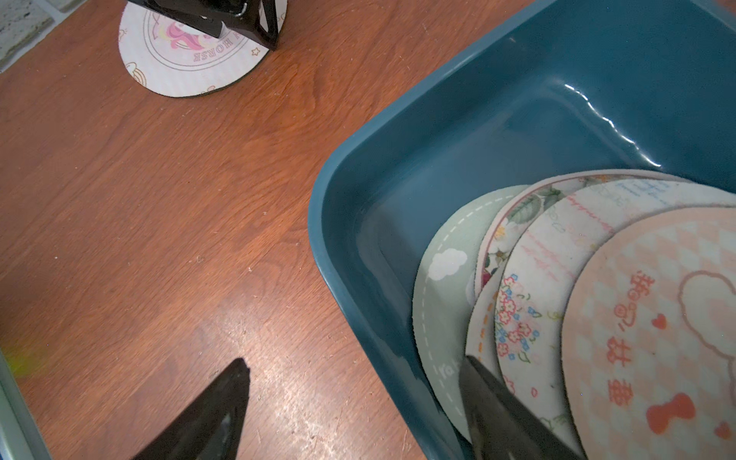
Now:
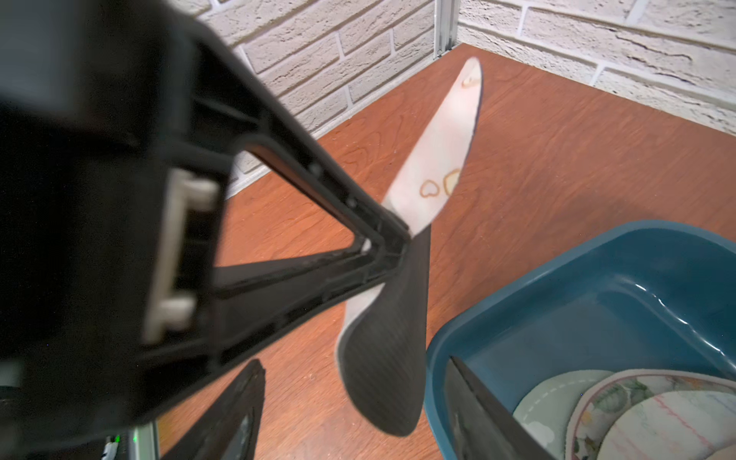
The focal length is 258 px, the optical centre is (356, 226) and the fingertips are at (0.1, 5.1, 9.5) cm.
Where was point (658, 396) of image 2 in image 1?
[571, 195]
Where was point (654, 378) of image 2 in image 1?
[567, 182]
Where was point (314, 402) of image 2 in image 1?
[206, 284]
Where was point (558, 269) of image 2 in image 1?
[474, 62]
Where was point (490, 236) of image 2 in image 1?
[411, 54]
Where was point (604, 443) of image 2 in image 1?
[514, 251]
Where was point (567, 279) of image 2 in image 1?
[488, 90]
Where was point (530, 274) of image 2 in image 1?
[441, 69]
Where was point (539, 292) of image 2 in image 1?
[455, 111]
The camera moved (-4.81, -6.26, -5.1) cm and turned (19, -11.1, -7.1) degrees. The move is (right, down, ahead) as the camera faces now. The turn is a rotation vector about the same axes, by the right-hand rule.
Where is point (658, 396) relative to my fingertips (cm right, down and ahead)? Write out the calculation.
In image 1: (571, 195)
Lens distortion: small, but non-square pixels can throw off triangulation
Depth ~ 18.9 cm
Right of the camera ~ 22.2 cm
Down from the camera ~ 11.6 cm
Offset = (right, down, depth) - fingertips = (22.2, 11.6, 18.9) - (0.1, 5.1, 9.5) = (22.1, 6.5, 9.4) cm
Between the fingers? no
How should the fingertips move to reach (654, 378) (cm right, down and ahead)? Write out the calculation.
In image 1: (567, 182)
Lens distortion: small, but non-square pixels can throw off triangulation
Depth ~ 19.8 cm
Right of the camera ~ 22.9 cm
Down from the camera ~ 10.9 cm
Offset = (right, down, depth) - fingertips = (22.9, 10.9, 19.8) - (0.1, 5.1, 9.5) = (22.8, 5.8, 10.3) cm
Between the fingers? no
